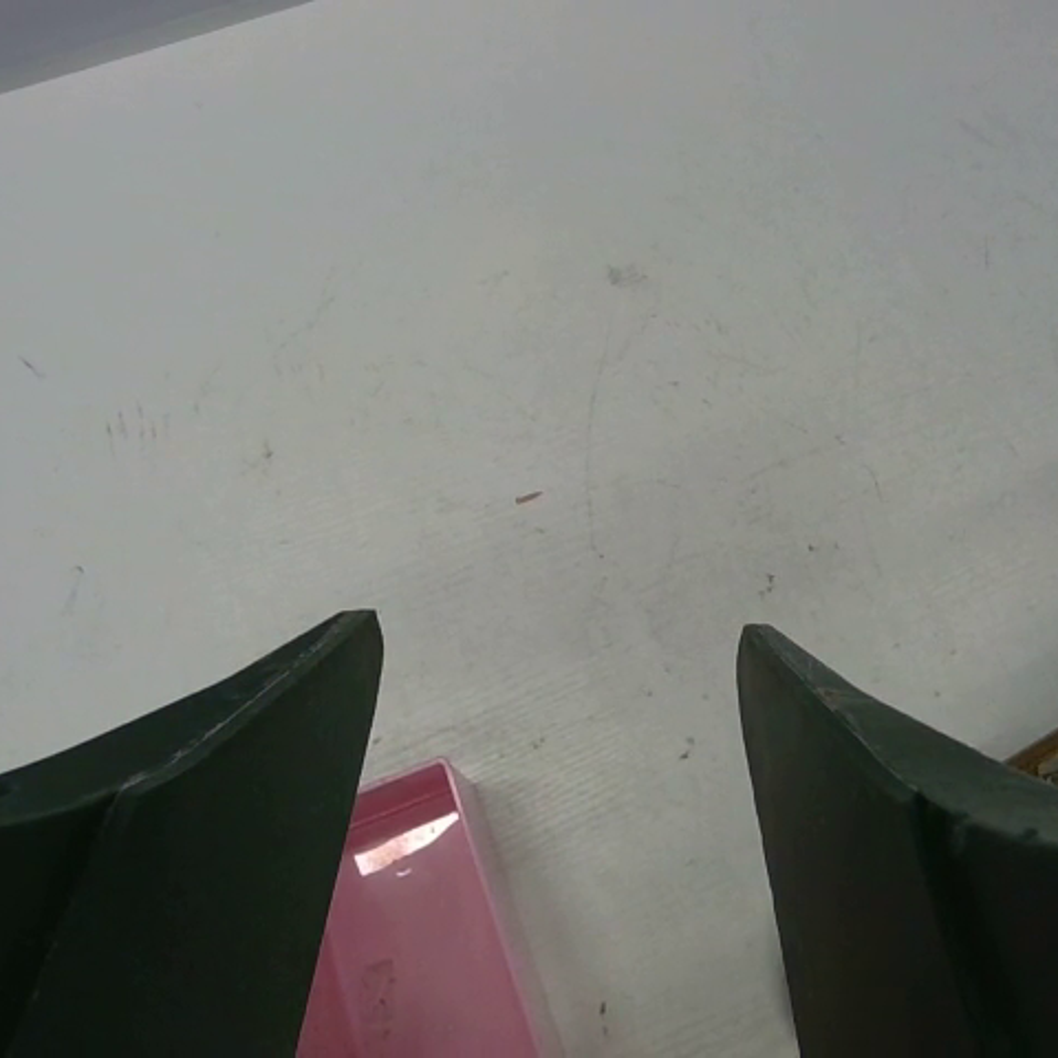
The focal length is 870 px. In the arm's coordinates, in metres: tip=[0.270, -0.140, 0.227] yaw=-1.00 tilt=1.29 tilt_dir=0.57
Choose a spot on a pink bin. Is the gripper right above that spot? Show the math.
Pink bin: pixel (419, 975)
Where the gripper would land: (576, 794)
Offset right in the picture ≈ -0.057 m
Offset up in the picture ≈ -0.066 m
Picture right, in the arm's axes = (cos(yaw), sin(yaw)) = (cos(-1.00), sin(-1.00)) = (0.540, -0.841)
Picture up, in the arm's axes = (-sin(yaw), cos(yaw)) = (0.841, 0.540)
Move = offset right × picture right + offset up × picture up = -0.057 × (0.540, -0.841) + (-0.066) × (0.841, 0.540) = (-0.086, 0.012) m
Goal = tip + move = (0.270, -0.140) + (-0.086, 0.012) = (0.184, -0.128) m
Distance to move = √((-0.086)² + 0.012²) = 0.087 m
Lined up (within 0.02 m)? 0.087 ≥ 0.02, so no
